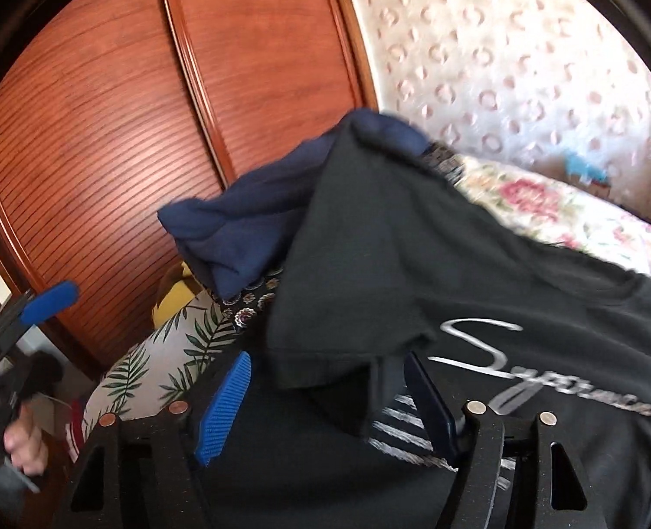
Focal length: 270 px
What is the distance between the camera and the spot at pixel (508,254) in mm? 205
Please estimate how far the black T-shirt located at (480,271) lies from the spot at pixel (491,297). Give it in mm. 25
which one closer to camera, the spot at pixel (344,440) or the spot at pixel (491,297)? spot at pixel (344,440)
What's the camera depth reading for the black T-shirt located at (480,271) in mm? 197
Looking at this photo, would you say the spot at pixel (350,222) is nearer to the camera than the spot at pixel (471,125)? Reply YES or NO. YES
